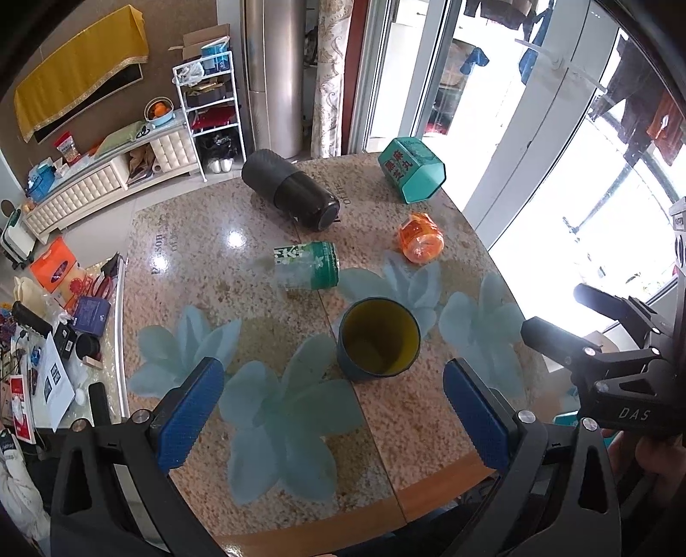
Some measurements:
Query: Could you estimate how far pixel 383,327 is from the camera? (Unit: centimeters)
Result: 28.6 centimeters
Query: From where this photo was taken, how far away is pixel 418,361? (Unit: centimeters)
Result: 33.6 centimeters
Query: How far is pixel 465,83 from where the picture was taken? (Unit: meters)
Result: 1.186 meters
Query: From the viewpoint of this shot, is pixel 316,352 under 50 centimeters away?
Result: Yes
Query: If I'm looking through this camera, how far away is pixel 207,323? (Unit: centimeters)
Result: 33.7 centimeters
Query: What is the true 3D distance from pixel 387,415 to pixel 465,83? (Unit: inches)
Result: 74.6 inches
